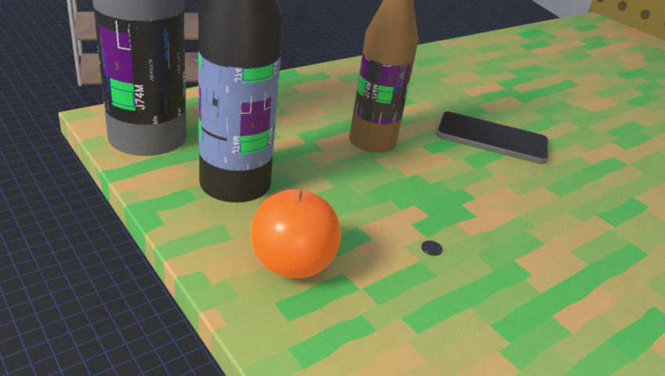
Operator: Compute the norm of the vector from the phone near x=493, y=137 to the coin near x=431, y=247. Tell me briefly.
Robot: Straight line: 25.3 centimetres.
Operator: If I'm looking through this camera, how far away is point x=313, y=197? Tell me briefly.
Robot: I'd say 52.1 centimetres.
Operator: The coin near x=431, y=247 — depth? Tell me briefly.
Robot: Around 59.3 centimetres.
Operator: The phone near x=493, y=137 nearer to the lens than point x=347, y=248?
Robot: No.
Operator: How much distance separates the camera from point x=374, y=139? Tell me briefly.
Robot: That's 72.1 centimetres.
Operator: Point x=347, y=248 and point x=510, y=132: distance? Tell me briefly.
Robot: Approximately 33.9 centimetres.
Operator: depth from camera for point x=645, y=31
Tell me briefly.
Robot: 125.6 centimetres.
